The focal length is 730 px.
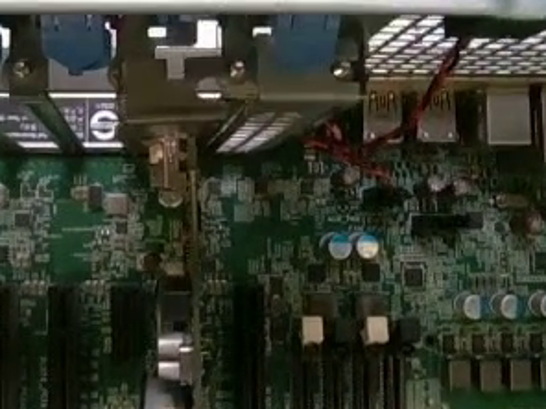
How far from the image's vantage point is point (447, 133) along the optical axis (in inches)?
9.77

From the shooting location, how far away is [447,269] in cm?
26.3

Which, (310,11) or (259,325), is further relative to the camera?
(259,325)

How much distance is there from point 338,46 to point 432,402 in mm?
158

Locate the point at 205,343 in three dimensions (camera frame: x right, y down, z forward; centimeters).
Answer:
(-2.3, 4.7, 24.6)

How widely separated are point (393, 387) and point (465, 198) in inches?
2.73

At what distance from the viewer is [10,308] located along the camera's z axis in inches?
9.02

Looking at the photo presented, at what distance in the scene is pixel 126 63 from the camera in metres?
0.132

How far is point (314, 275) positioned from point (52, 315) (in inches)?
3.51

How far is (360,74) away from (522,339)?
0.511 ft

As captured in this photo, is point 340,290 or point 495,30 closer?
point 495,30

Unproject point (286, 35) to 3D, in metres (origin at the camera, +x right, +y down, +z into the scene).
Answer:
(0.002, -0.030, 0.128)

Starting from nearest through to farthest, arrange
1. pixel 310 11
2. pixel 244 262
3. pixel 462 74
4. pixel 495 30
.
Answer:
pixel 310 11, pixel 495 30, pixel 462 74, pixel 244 262

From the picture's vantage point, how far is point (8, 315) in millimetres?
230

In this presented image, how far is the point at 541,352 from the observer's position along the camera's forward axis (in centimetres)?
26.7

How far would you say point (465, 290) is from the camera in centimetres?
26.4

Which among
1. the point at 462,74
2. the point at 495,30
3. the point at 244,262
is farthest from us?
the point at 244,262

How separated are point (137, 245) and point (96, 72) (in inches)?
4.57

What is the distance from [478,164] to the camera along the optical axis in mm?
265

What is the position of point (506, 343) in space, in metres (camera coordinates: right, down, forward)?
(0.078, 0.047, 0.264)

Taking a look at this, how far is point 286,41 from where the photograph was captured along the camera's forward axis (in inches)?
5.10

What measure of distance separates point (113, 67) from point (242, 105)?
0.029 meters
